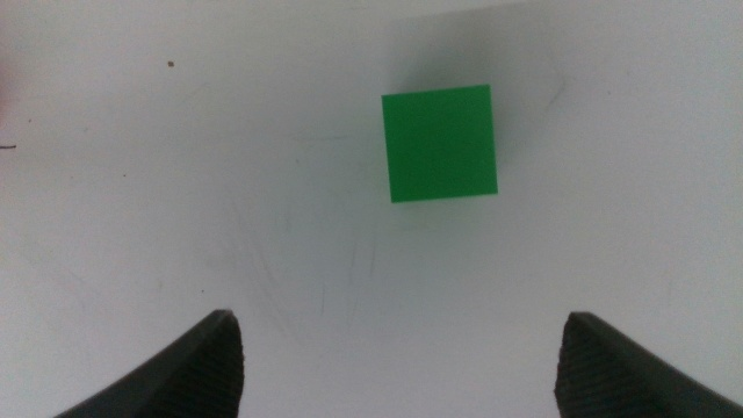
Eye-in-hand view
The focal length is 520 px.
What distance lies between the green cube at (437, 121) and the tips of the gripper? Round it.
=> 14 cm.
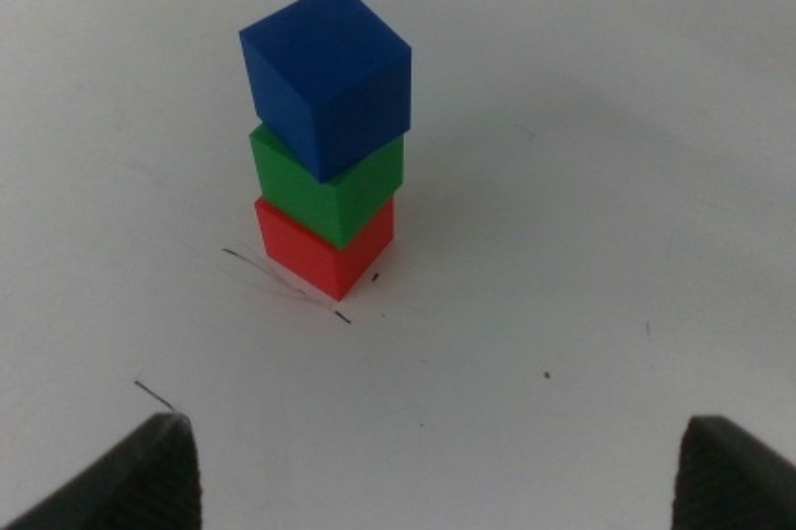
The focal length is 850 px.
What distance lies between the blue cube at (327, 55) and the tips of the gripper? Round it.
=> 24 cm.
